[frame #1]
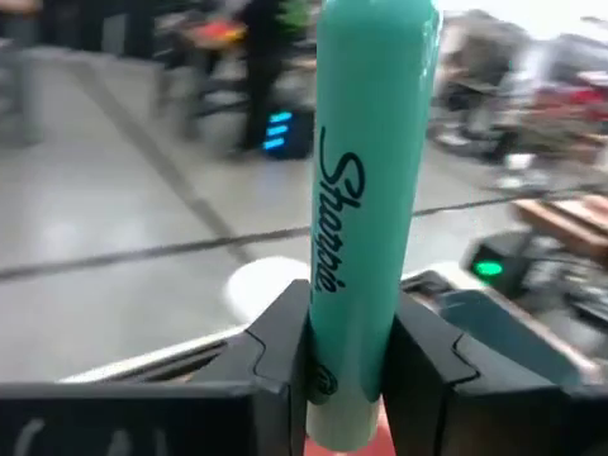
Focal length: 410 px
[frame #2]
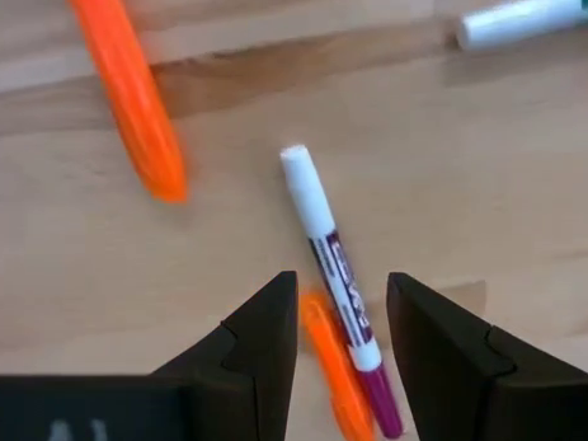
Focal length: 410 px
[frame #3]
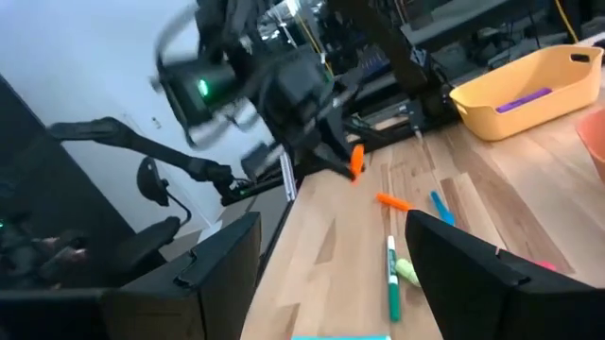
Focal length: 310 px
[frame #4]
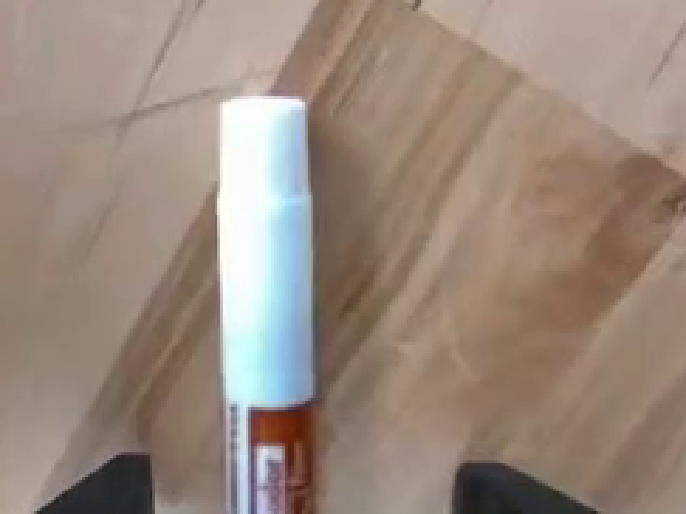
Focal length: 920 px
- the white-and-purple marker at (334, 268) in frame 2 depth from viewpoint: 14 cm
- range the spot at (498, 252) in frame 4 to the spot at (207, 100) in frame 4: 3 cm
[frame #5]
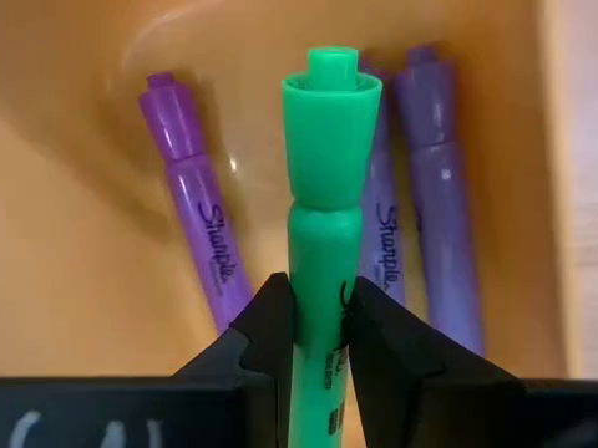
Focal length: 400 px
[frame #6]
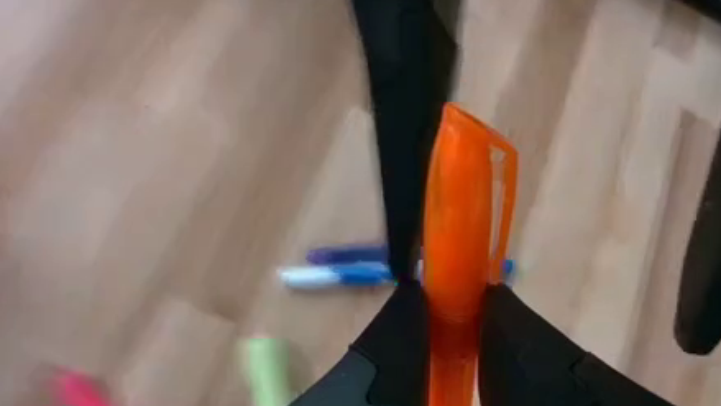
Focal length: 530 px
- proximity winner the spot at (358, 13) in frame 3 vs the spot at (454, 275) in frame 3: The spot at (454, 275) in frame 3
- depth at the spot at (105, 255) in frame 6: 28 cm
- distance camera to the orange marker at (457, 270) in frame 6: 9 cm
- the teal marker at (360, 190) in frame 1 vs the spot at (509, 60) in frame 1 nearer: The teal marker at (360, 190) in frame 1
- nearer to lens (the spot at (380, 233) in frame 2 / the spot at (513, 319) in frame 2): The spot at (380, 233) in frame 2
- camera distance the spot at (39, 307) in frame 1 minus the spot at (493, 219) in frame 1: -180 cm
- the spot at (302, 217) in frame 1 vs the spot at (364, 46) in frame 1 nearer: The spot at (364, 46) in frame 1
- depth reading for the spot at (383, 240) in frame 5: 13 cm
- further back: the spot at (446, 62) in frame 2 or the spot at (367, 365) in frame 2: The spot at (367, 365) in frame 2
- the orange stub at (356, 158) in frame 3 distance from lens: 35 cm
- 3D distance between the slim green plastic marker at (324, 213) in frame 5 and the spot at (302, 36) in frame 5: 8 cm
